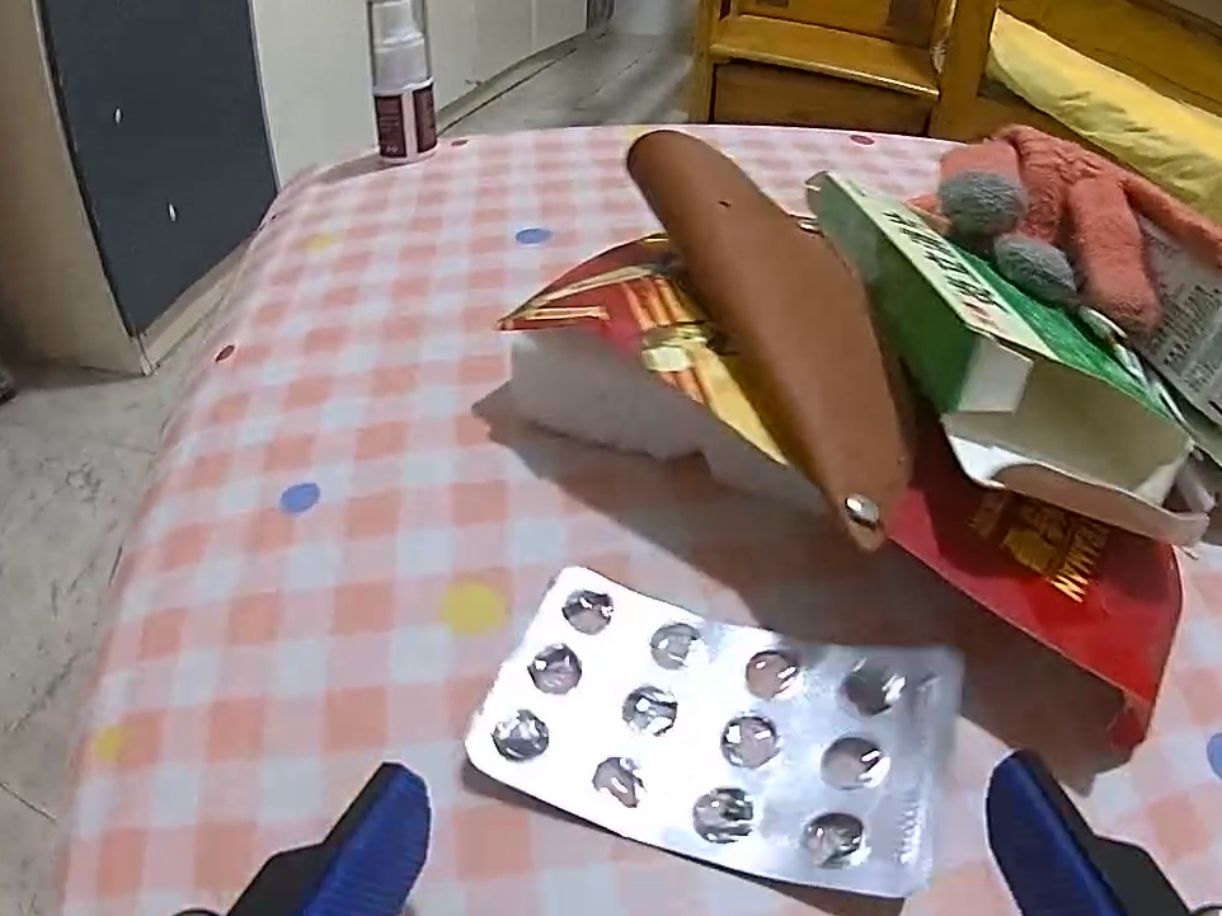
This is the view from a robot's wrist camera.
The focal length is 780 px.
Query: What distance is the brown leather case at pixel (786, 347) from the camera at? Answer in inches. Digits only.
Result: 7.0
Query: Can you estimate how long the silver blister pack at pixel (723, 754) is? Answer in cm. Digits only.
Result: 9.6
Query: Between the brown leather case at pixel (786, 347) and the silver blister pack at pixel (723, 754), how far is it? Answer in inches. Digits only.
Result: 3.7
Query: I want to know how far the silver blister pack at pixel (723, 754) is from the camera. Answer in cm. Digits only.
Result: 15.7
